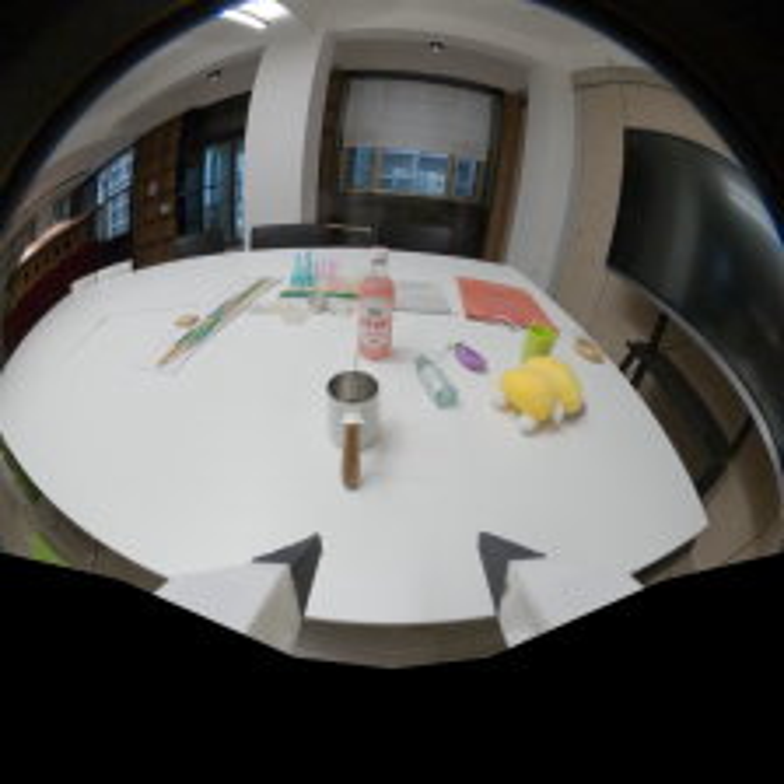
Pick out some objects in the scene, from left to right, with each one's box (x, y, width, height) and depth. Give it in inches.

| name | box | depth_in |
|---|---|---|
| black chair | [175, 228, 49, 31] | 68.3 |
| black chair | [252, 224, 77, 24] | 61.4 |
| black chair | [326, 224, 48, 24] | 173.8 |
| metal cup with wooden handle | [343, 410, 21, 80] | 13.9 |
| pink drink bottle | [357, 248, 39, 112] | 20.4 |
| black chair | [378, 224, 74, 32] | 68.7 |
| clear plastic bottle | [413, 354, 45, 56] | 20.5 |
| purple toy eggplant | [455, 343, 31, 28] | 23.6 |
| orange folder | [458, 276, 98, 53] | 35.2 |
| yellow plush toy | [490, 357, 94, 77] | 17.7 |
| green cup | [522, 322, 34, 42] | 22.9 |

